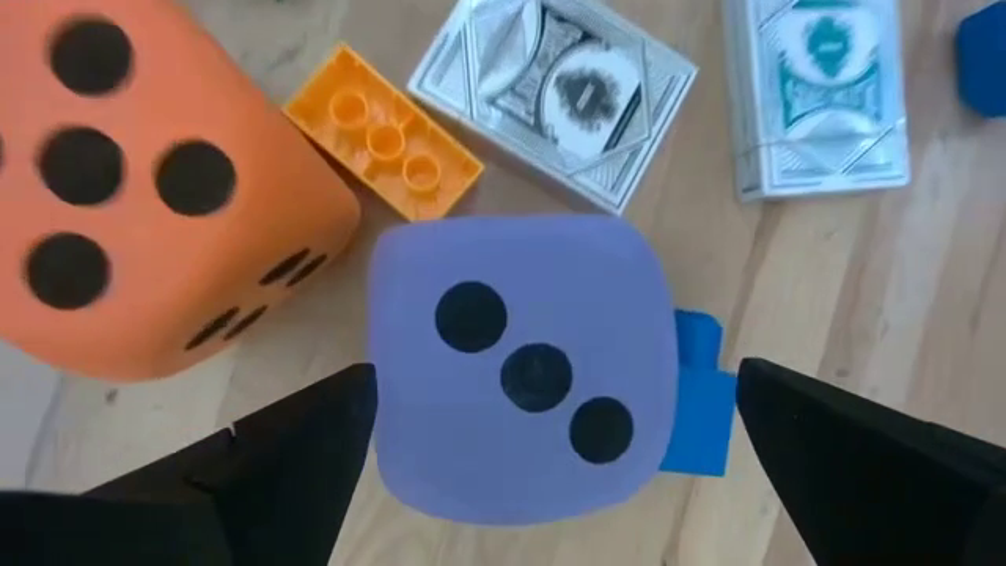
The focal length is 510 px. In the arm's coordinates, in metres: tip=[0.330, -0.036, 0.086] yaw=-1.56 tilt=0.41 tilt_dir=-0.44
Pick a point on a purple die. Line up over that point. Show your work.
Purple die: pixel (519, 362)
Where the gripper would land: (539, 368)
Error right in the picture ≈ -0.005 m
Error up in the picture ≈ 0.002 m
Picture right, in the arm's axes = (cos(yaw), sin(yaw)) = (cos(-1.56), sin(-1.56)) = (0.011, -1.000)
Picture up, in the arm's axes = (-sin(yaw), cos(yaw)) = (1.000, 0.011)
Move = error right · picture right + error up · picture up = -0.005 · (0.011, -1.000) + 0.002 · (1.000, 0.011) = (0.002, 0.005) m
Target = tip + move = (0.330, -0.036) + (0.002, 0.005) = (0.332, -0.031) m
Length of the move = √(0.002² + 0.005²) = 0.005 m
Lined up already (within 0.02 m)? 0.005 < 0.02, so yes
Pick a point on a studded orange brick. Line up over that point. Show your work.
Studded orange brick: pixel (387, 150)
Where the gripper would land: (539, 368)
Error right in the picture ≈ -0.039 m
Error up in the picture ≈ 0.067 m
Picture right, in the arm's axes = (cos(yaw), sin(yaw)) = (cos(-1.56), sin(-1.56)) = (0.011, -1.000)
Picture up, in the arm's axes = (-sin(yaw), cos(yaw)) = (1.000, 0.011)
Move = error right · picture right + error up · picture up = -0.039 · (0.011, -1.000) + 0.067 · (1.000, 0.011) = (0.067, 0.040) m
Target = tip + move = (0.330, -0.036) + (0.067, 0.040) = (0.397, 0.004) m
Length of the move = √(0.067² + 0.040²) = 0.078 m
Lined up already (within 0.02 m)? 0.078 ≥ 0.02, so no
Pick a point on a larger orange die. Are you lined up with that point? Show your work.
Larger orange die: pixel (142, 203)
Where the gripper would land: (539, 368)
Error right in the picture ≈ -0.088 m
Error up in the picture ≈ 0.038 m
Picture right, in the arm's axes = (cos(yaw), sin(yaw)) = (cos(-1.56), sin(-1.56)) = (0.011, -1.000)
Picture up, in the arm's axes = (-sin(yaw), cos(yaw)) = (1.000, 0.011)
Move = error right · picture right + error up · picture up = -0.088 · (0.011, -1.000) + 0.038 · (1.000, 0.011) = (0.037, 0.088) m
Target = tip + move = (0.330, -0.036) + (0.037, 0.088) = (0.367, 0.052) m
Length of the move = √(0.037² + 0.088²) = 0.095 m
Lined up (within 0.02 m)? 0.095 ≥ 0.02, so no
